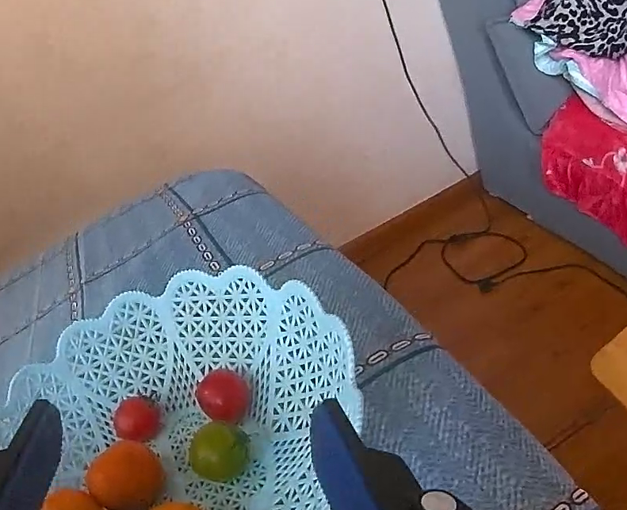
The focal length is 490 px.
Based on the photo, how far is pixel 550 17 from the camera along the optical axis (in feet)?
3.527

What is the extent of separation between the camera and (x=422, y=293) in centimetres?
136.3

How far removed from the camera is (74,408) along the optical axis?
25.9 cm

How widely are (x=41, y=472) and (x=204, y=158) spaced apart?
118.2 cm

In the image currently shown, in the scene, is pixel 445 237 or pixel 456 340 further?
pixel 445 237

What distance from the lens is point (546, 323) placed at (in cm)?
115.1

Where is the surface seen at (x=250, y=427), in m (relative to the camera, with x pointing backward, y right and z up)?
(-0.243, -0.030, -0.090)

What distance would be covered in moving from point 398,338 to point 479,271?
1177 mm

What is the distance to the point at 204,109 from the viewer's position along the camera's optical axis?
1157mm

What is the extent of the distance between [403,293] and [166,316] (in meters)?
1.152

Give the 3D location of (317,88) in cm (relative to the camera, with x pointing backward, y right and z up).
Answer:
(-126.5, 2.7, 44.4)

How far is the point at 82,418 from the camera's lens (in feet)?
0.848

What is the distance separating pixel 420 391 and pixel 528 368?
963 millimetres

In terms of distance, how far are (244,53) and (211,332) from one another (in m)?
1.028

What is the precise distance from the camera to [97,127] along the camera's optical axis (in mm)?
1057

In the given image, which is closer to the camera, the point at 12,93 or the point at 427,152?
the point at 12,93

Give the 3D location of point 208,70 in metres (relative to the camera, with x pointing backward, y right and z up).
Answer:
(-1.121, -0.236, 0.456)

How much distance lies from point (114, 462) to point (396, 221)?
1.417 meters

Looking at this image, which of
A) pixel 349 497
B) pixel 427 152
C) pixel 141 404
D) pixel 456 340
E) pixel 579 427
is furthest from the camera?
pixel 427 152

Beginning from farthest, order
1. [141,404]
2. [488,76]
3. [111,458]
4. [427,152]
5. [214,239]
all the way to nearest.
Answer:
[427,152] > [488,76] > [214,239] > [141,404] > [111,458]

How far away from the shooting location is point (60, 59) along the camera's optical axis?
3.124ft

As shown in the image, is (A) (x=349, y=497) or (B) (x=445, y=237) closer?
(A) (x=349, y=497)

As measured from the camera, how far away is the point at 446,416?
22.5cm
